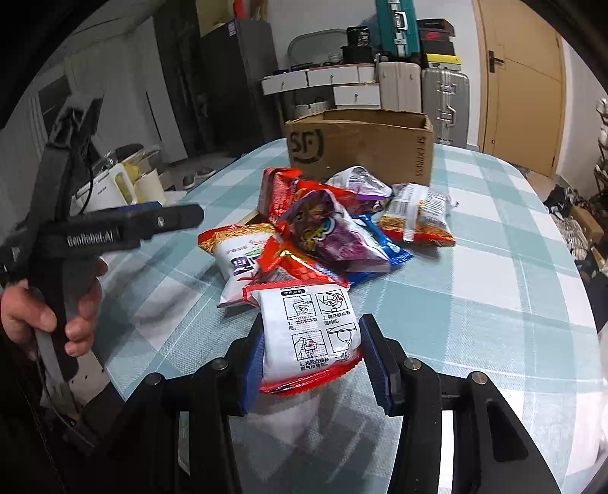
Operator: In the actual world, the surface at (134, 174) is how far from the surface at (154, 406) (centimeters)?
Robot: 100.5
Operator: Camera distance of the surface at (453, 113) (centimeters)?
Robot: 129.1
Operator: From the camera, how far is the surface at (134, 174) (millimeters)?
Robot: 680
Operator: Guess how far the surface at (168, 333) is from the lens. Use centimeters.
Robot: 18.9
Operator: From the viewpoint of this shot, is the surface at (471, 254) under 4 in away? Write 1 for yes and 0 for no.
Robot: 0
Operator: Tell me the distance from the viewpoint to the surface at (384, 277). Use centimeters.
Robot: 21.0
